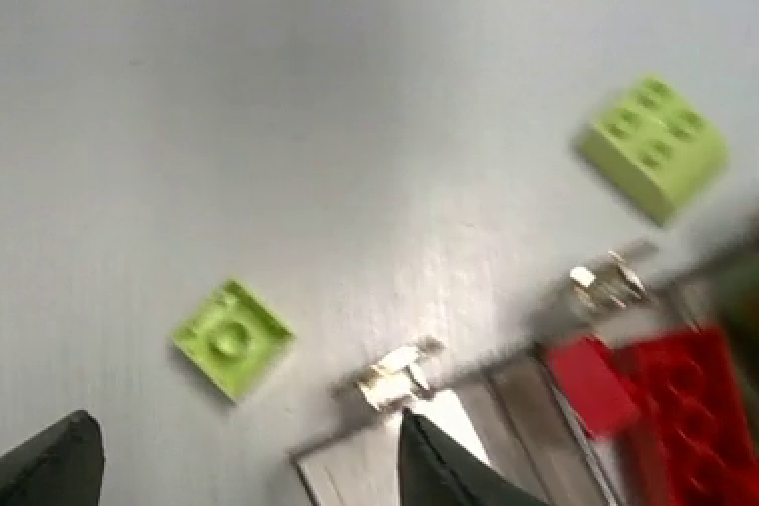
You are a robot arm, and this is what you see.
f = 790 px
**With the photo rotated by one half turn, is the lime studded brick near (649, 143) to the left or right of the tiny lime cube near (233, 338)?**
Left.

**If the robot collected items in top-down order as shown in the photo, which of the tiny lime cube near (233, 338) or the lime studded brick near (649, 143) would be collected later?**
The tiny lime cube.

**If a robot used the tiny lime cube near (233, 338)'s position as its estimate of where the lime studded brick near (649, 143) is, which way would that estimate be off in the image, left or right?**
Left.

